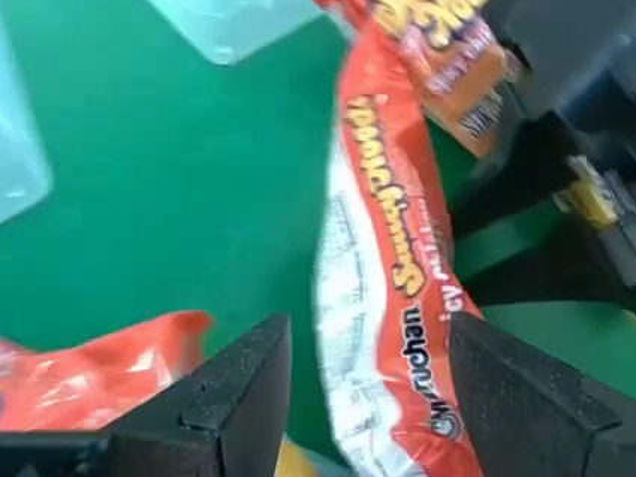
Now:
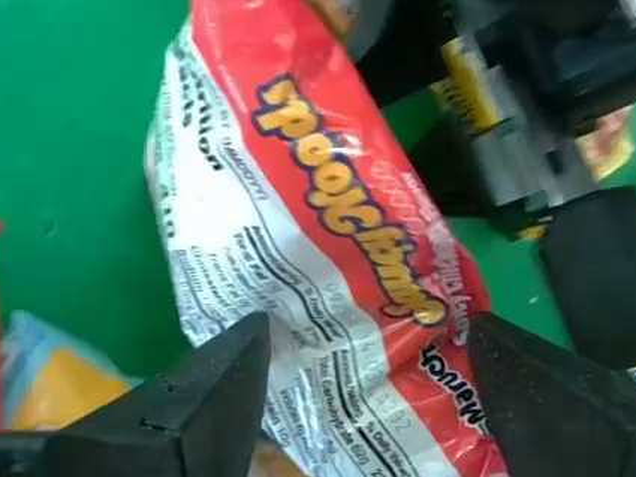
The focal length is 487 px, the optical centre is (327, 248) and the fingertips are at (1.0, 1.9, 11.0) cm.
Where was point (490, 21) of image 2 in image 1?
[593, 144]
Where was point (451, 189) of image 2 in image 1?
[572, 275]
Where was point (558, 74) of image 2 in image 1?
out of view
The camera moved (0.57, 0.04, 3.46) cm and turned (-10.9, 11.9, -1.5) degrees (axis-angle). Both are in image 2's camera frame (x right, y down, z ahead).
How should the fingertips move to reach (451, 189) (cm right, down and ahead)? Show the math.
Match in image 1: (572, 275)
Lens distortion: too large to triangulate
Depth ~ 15.8 cm
Right of the camera = (x - centre x) * depth / focal length = (451 - 327) * 15.8 / 487 = 4.0 cm
Down from the camera = (y - centre y) * depth / focal length = (189 - 248) * 15.8 / 487 = -1.9 cm
Offset = (right, down, depth) - fingertips = (4.0, -1.9, 15.8) - (1.0, 1.9, 11.0) = (3.0, -3.8, 4.8) cm
Between the fingers? no
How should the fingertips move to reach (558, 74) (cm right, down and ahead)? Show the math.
Match in image 1: out of view, so can't triangulate
Depth ~ 12.6 cm
Right of the camera ~ 6.1 cm
Down from the camera ~ -4.6 cm
Offset = (right, down, depth) - fingertips = (6.1, -4.6, 12.6) - (1.0, 1.9, 11.0) = (5.1, -6.5, 1.6) cm
Between the fingers? no
